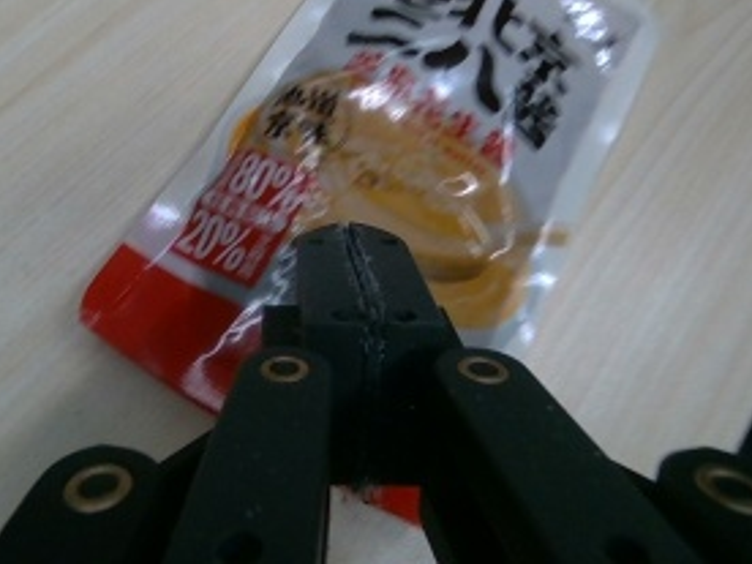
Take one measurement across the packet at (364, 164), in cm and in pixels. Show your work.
Physical size ≈ 9.4 cm
Endpoints: (250, 77), (540, 299)
Size in pixels = sqrt((540 - 250)^2 + (299 - 77)^2) = 365 px
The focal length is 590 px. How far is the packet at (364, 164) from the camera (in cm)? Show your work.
Distance = focal length * physical size / size in pixels = 590 * 9.4 / 365 = 15.2 cm
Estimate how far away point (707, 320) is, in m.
0.156
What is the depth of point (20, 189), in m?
0.142
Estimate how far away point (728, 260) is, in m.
0.162
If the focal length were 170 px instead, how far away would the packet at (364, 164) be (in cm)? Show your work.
Distance = focal length * physical size / size in pixels = 170 * 9.4 / 365 = 4.4 cm
